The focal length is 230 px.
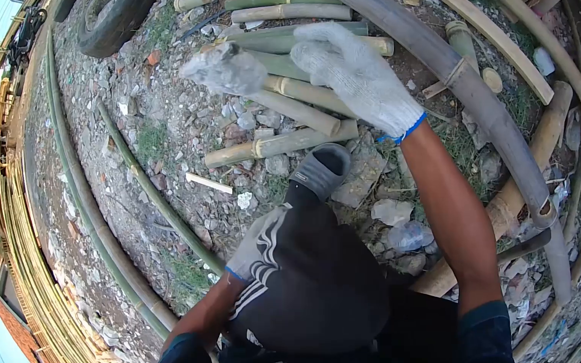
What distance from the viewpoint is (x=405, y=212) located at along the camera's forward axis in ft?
1.741

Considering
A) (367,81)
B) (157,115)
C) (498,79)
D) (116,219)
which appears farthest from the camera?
(116,219)

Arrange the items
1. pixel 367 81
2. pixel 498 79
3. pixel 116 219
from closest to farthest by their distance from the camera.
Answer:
pixel 367 81, pixel 498 79, pixel 116 219

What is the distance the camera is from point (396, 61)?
1.580ft

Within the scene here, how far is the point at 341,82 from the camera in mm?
202

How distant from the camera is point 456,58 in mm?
320

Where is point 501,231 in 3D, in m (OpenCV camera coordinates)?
(0.512, 0.133, 0.384)

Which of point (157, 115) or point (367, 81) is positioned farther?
point (157, 115)

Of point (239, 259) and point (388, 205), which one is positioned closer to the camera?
point (239, 259)

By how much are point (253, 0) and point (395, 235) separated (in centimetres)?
77.3

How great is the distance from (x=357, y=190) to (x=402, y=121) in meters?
0.345

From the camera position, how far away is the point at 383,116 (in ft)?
0.715

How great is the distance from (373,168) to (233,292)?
406 mm

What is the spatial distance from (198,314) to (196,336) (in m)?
0.041

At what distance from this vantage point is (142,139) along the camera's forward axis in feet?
2.329

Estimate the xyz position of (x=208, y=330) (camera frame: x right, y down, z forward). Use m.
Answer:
(-0.138, 0.254, 0.321)

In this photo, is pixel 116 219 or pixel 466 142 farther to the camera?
pixel 116 219

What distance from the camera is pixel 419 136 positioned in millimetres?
214

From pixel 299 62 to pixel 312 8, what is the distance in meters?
0.441

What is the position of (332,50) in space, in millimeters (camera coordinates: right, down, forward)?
(53, -164, 258)

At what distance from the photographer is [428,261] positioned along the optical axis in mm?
514

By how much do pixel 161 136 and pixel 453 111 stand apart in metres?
0.884

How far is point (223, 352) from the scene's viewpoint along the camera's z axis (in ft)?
1.018
